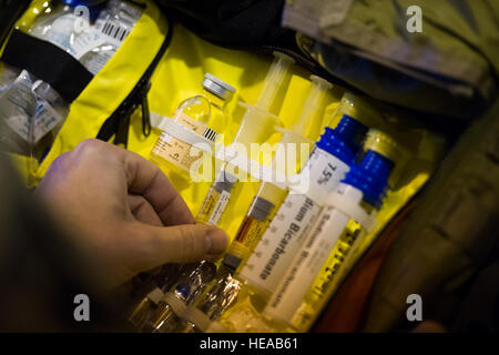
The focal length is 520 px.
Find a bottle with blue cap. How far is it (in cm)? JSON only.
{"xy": [303, 208], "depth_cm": 30.9}
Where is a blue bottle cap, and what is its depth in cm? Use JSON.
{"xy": [370, 178], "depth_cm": 30.2}
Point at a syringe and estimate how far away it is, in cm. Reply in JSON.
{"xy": [270, 189], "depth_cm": 33.6}
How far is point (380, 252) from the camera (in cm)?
31.0
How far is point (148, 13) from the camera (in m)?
0.39
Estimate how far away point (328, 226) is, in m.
0.29
